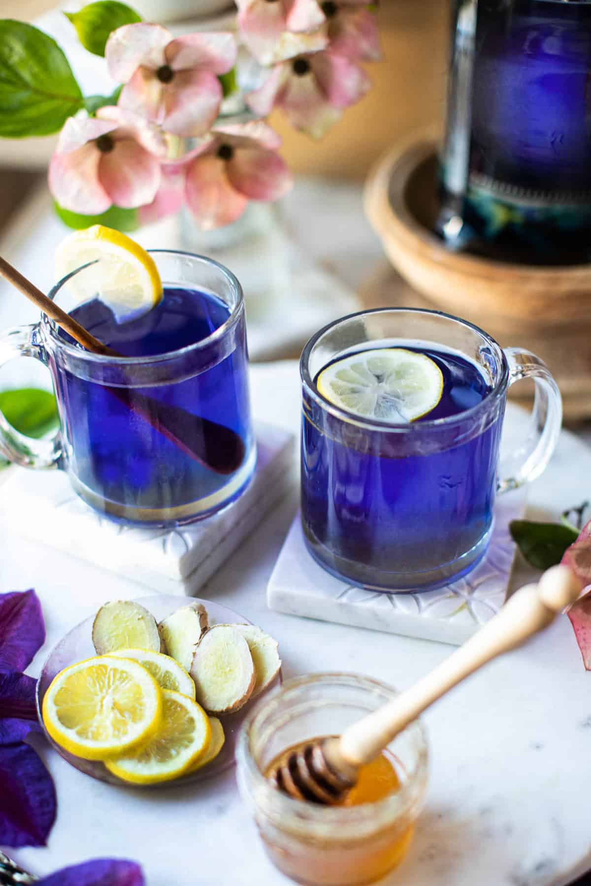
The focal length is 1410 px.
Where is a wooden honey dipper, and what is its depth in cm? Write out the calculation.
Location: (389, 720)
Opposite edges: (291, 795), (575, 577)
Size in pixels = √((575 − 291)² + (795 − 577)²) = 358 px
Actual size ≈ 12.7 cm
Distance = focal length × actual size / size in pixels = 1410 × 12.7 / 358 = 50.0 cm
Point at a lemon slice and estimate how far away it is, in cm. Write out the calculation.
Location: (383, 384)
Opposite edges: (316, 382), (442, 386)
Size in pixels = √((442 − 316)² + (386 − 382)²) = 126 px
Actual size ≈ 5.1 cm
Distance = focal length × actual size / size in pixels = 1410 × 5.1 / 126 = 57.1 cm
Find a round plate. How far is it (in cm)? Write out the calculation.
Location: (85, 649)
Opposite edges: (43, 669), (250, 706)
Size in pixels = √((250 − 43)² + (706 − 669)²) = 210 px
Actual size ≈ 8.6 cm
Distance = focal length × actual size / size in pixels = 1410 × 8.6 / 210 = 57.7 cm
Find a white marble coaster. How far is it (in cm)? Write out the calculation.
Location: (407, 607)
Opposite edges: (267, 600), (508, 580)
Size in pixels = √((508 − 267)² + (600 − 580)²) = 242 px
Actual size ≈ 10.2 cm
Distance = focal length × actual size / size in pixels = 1410 × 10.2 / 242 = 59.4 cm
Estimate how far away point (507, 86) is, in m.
0.689
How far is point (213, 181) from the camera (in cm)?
68.0
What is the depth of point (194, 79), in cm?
63.7
